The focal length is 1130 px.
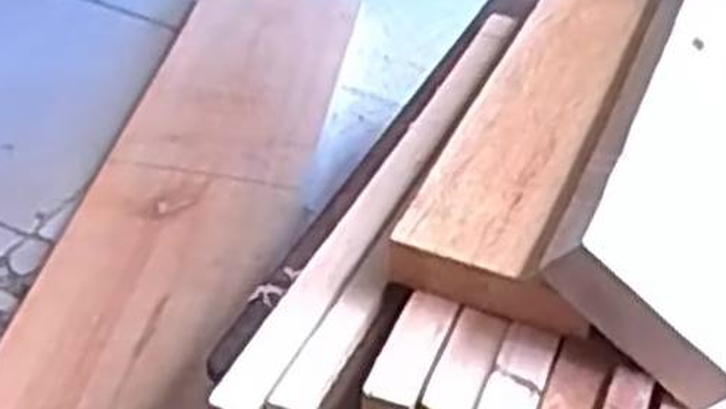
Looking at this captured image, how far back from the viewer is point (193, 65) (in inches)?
39.24

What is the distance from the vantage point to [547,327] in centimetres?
46.0

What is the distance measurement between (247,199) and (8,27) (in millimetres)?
375

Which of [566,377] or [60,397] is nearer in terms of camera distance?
[566,377]

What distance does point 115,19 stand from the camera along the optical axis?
109.1 centimetres

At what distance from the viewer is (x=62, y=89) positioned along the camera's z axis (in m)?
0.978

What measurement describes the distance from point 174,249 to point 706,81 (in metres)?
0.427

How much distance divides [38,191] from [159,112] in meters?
0.121

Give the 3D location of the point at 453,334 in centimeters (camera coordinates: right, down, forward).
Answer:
(3.7, 5.3, 46.5)

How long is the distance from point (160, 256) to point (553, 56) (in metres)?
0.355

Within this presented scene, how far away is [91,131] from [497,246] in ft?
1.809

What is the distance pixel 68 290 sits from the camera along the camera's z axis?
0.784 m

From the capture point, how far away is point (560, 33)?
600 mm

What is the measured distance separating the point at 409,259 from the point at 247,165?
1.392 feet

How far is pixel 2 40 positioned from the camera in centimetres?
106.1

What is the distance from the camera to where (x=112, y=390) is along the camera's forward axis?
0.708 meters

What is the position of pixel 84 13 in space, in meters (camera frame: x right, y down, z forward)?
(-0.276, -0.188, 1.102)

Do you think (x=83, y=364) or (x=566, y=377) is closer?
(x=566, y=377)

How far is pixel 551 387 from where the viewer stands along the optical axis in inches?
17.48

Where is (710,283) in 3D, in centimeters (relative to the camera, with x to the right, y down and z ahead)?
(13.6, 3.1, 44.6)

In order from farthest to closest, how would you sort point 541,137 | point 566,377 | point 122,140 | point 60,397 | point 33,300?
point 122,140
point 33,300
point 60,397
point 541,137
point 566,377

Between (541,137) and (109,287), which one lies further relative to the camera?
(109,287)

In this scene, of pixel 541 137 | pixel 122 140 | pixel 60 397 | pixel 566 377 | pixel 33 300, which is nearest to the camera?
pixel 566 377
